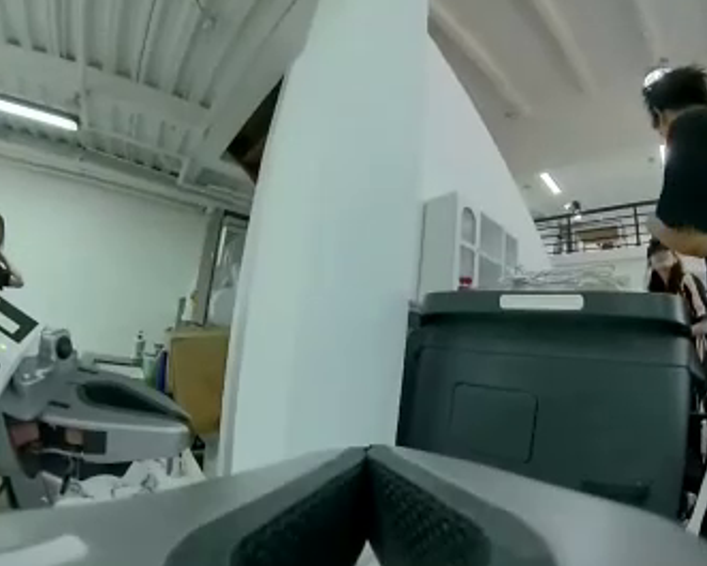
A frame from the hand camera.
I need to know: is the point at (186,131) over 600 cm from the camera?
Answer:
no
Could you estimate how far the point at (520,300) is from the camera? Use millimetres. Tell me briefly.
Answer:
Relative to the camera, the point at (520,300) sits at a depth of 426 mm.
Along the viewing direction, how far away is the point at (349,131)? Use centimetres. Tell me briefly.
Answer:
Measured from the camera, the point at (349,131) is 52.9 cm away.
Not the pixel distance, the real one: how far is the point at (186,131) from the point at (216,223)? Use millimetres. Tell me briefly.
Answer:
The real-world distance between the point at (186,131) and the point at (216,223) is approximately 1077 mm.
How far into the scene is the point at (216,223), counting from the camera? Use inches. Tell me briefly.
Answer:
In camera coordinates, the point at (216,223) has a depth of 80.7 in.
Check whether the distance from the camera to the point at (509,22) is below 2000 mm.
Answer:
no
